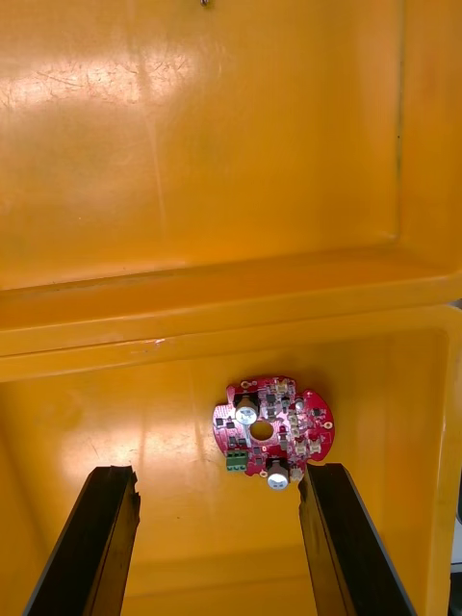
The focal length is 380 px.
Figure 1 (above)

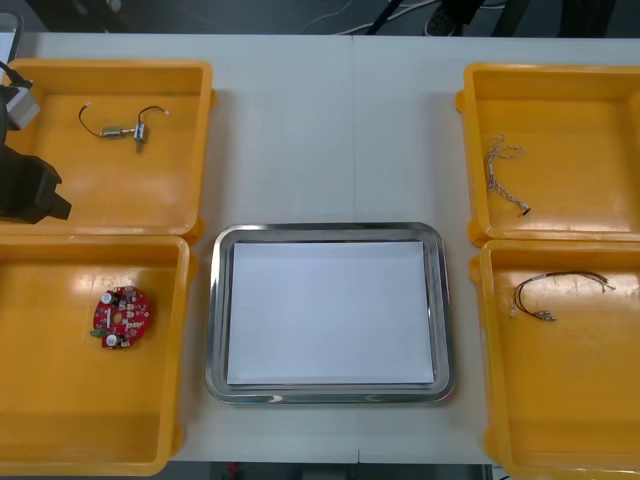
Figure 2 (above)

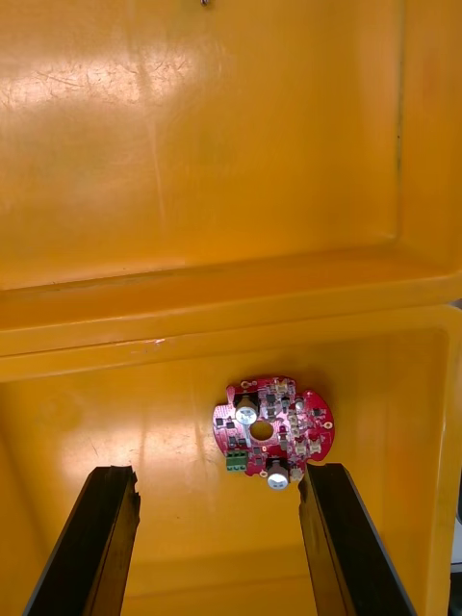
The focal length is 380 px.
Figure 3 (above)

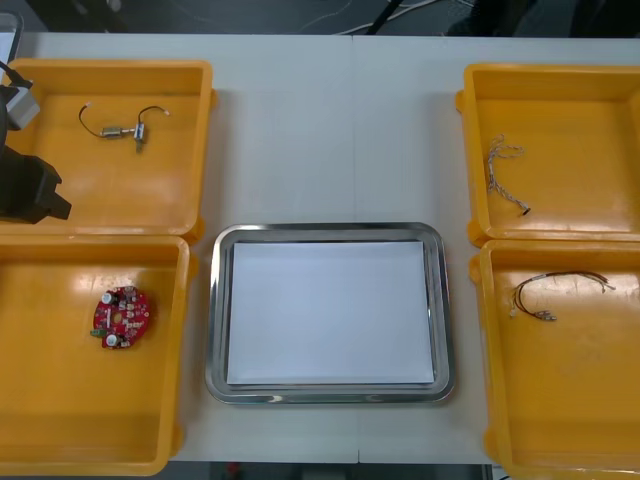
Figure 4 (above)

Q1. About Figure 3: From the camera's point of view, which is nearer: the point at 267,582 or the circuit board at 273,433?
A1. The circuit board at 273,433.

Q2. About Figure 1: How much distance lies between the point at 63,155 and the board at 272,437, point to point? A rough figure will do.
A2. Roughly 242 mm.

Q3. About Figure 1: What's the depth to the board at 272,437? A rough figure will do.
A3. Roughly 285 mm.

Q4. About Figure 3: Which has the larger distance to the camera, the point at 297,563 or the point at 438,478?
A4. The point at 297,563.

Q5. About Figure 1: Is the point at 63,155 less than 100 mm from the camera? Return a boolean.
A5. False

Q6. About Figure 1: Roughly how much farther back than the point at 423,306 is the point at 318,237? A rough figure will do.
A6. Roughly 52 mm.

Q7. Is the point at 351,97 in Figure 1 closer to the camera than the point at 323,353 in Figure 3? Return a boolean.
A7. True

